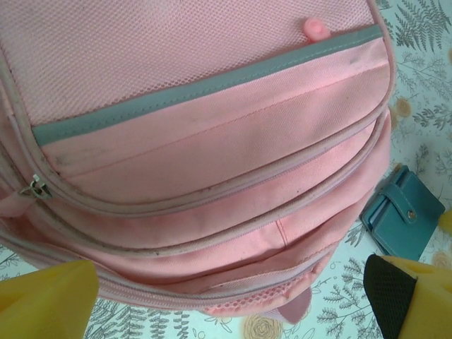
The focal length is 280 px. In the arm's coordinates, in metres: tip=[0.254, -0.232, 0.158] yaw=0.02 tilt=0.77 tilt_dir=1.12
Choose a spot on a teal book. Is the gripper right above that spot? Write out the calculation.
Teal book: at (402, 221)
Spot straight below the gripper: (184, 254)
Error right in the image ≈ 0.268 m
Error up in the image ≈ 0.020 m
Image right, in the arm's axes = (cos(yaw), sin(yaw)) = (cos(0.02), sin(0.02)) = (1.000, 0.020)
Image up, in the arm's axes = (-sin(yaw), cos(yaw)) = (-0.020, 1.000)
Move = error right × image right + error up × image up = 0.268 × (1.000, 0.020) + 0.020 × (-0.020, 1.000) = (0.268, 0.025) m
Target = tip + move = (0.254, -0.232) + (0.268, 0.025) = (0.522, -0.207) m
Distance to move = √(0.268² + 0.025²) = 0.269 m
Lined up (within 0.02 m)? 0.269 ≥ 0.02, so no
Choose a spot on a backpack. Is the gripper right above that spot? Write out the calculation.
Backpack: at (212, 141)
Spot straight below the gripper: (184, 254)
Error right in the image ≈ 0.009 m
Error up in the image ≈ 0.062 m
Image right, in the arm's axes = (cos(yaw), sin(yaw)) = (cos(0.02), sin(0.02)) = (1.000, 0.020)
Image up, in the arm's axes = (-sin(yaw), cos(yaw)) = (-0.020, 1.000)
Move = error right × image right + error up × image up = 0.009 × (1.000, 0.020) + 0.062 × (-0.020, 1.000) = (0.008, 0.062) m
Target = tip + move = (0.254, -0.232) + (0.008, 0.062) = (0.262, -0.170) m
Distance to move = √(0.008² + 0.062²) = 0.063 m
Lined up (within 0.02 m)? 0.063 ≥ 0.02, so no
